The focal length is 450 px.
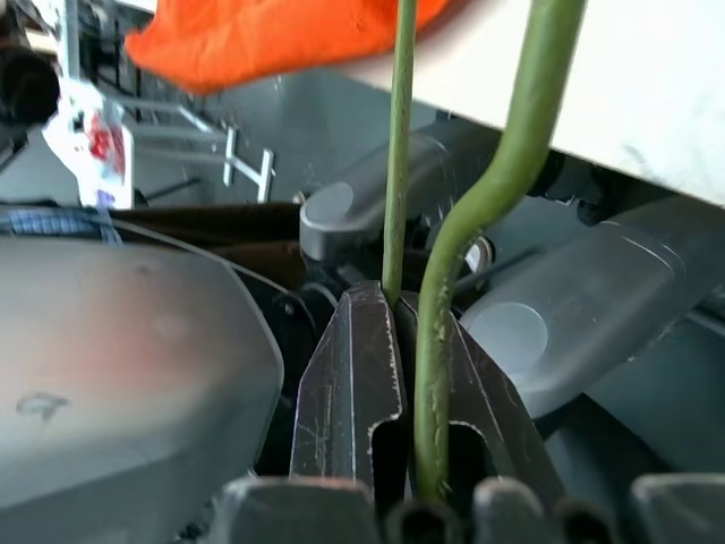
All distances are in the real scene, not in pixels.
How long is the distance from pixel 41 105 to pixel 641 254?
0.485 metres

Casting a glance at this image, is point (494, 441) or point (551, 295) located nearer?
point (494, 441)

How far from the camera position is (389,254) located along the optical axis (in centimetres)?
9.1

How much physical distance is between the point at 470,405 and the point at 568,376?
0.251 m

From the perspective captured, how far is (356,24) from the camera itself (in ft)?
0.764

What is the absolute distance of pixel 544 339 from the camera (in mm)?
287

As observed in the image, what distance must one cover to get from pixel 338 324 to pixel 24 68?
0.411 meters

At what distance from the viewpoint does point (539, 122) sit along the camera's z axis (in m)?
0.051

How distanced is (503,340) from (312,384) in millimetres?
251

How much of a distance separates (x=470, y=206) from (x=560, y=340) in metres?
0.262

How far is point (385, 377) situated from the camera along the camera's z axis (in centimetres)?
6.3

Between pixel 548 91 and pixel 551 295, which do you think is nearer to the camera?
pixel 548 91

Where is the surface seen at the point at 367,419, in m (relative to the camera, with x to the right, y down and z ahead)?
(0.001, 0.019, 0.057)

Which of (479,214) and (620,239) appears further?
(620,239)

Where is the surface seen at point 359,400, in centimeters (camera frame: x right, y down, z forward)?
(0.0, 1.7, 5.9)

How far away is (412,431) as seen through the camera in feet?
0.194

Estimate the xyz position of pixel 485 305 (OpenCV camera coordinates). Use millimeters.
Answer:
(92, 24, 321)

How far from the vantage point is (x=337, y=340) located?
7.2cm

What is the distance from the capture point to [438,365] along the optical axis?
6.1 cm

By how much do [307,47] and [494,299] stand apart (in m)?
0.206

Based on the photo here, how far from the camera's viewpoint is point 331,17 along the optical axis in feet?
0.787
